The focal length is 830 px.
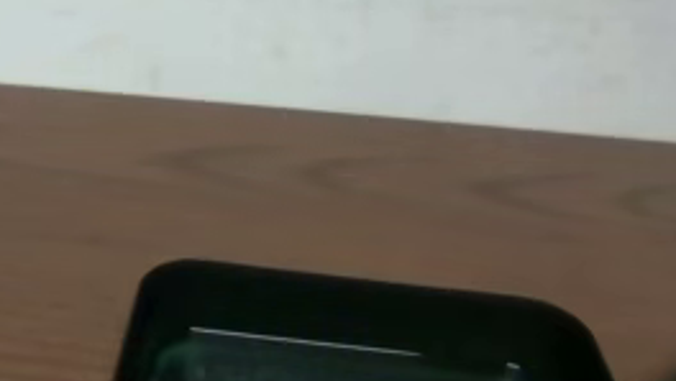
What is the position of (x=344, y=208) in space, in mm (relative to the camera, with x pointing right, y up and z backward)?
(2, -11, -500)

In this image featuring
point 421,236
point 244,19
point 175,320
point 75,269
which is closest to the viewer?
point 175,320

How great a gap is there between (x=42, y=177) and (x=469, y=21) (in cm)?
31.0

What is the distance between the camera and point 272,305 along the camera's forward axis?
1.176 feet

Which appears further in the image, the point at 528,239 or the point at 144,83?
the point at 144,83

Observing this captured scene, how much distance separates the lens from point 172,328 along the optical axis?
0.35m

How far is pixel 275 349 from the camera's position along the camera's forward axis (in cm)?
36.4

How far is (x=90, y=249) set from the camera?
0.42 meters

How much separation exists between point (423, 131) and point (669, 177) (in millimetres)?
166

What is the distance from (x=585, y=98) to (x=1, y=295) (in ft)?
1.43

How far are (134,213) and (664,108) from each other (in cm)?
39.9

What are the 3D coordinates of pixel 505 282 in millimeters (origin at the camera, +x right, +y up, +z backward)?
(86, -49, -456)

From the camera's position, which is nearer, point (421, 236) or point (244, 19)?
point (421, 236)

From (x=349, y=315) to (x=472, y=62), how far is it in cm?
30.2

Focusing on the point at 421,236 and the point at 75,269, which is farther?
the point at 421,236

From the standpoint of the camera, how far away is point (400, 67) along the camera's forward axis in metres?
0.61

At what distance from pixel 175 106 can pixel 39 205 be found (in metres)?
0.17

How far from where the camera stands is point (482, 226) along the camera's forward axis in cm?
50.6

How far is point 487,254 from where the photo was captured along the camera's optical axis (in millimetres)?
477

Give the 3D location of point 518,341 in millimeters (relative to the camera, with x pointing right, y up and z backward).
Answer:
(75, -65, -368)

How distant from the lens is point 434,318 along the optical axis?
365 mm

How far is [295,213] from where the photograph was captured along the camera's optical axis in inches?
19.11

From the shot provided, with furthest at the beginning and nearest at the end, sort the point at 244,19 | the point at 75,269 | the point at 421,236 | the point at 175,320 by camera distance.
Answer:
1. the point at 244,19
2. the point at 421,236
3. the point at 75,269
4. the point at 175,320
